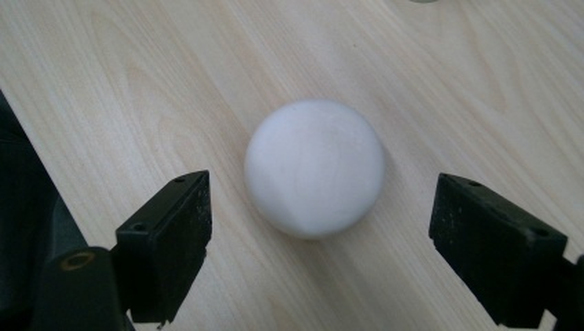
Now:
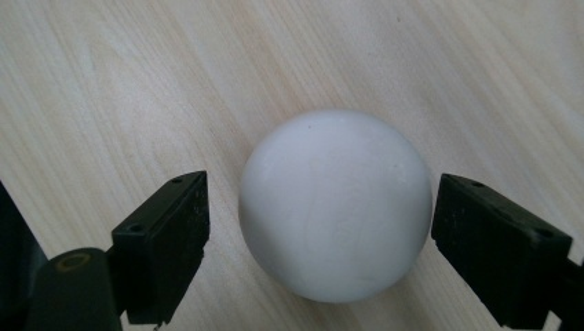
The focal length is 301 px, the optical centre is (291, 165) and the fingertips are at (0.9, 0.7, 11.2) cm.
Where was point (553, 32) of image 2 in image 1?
[461, 51]
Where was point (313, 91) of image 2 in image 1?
[294, 95]
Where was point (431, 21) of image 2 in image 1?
[378, 46]
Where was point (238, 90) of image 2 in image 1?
[237, 93]
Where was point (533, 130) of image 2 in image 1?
[459, 118]
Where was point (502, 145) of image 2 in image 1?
[438, 130]
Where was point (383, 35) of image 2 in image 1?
[344, 56]
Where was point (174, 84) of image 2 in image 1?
[190, 95]
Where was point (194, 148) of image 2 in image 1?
[206, 141]
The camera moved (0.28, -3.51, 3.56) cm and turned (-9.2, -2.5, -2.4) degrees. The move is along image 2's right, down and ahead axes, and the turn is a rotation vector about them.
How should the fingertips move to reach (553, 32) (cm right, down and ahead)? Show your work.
Same point in image 1: (461, 51)
Lens distortion: small
Corrected for the turn = (461, 51) rotated by (9.2, 2.5, 2.4) degrees = (499, -4)
Parallax in x = 499 - 553 = -54 px
Pixels from centre = 499 - 291 = 208 px
Depth = (focal length · move right - pixels from centre · move ahead) / parallax = (301 · 0.28 - 208 · 3.56) / (-54) = (84.28 - 740.48) / (-54) = -656.2 / (-54) = 12.2 cm
Right of the camera = (x - centre x) · depth / focal length = (553 - 291) · 12.2 / 301 = 10.6 cm
Down from the camera = (y - centre y) · depth / focal length = (32 - 165) · 12.2 / 301 = -5.4 cm
From the fingertips = (right, down, depth) - fingertips = (10.6, -5.4, 12.2) - (0.9, 0.7, 11.2) = (9.7, -6.1, 1.0) cm
Between the fingers? no
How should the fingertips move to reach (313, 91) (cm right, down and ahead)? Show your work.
Same point in image 1: (294, 95)
Lens distortion: small
Corrected for the turn = (294, 95) rotated by (9.2, 2.5, 2.4) degrees = (312, 42)
Parallax in y = 42 - 91 = -49 px
Pixels from centre = 42 - 165 = -123 px
Depth = (focal length · move down - pixels from centre · move ahead) / parallax = (301 · (-3.51) - (-123) · 3.56) / (-49) = (-1056.51 - (-437.88)) / (-49) = -618.63 / (-49) = 12.6 cm
Right of the camera = (x - centre x) · depth / focal length = (313 - 291) · 12.6 / 301 = 0.9 cm
Down from the camera = (y - centre y) · depth / focal length = (91 - 165) · 12.6 / 301 = -3.1 cm
From the fingertips = (right, down, depth) - fingertips = (0.9, -3.1, 12.6) - (0.9, 0.7, 11.2) = (0.0, -3.8, 1.4) cm
Between the fingers? no
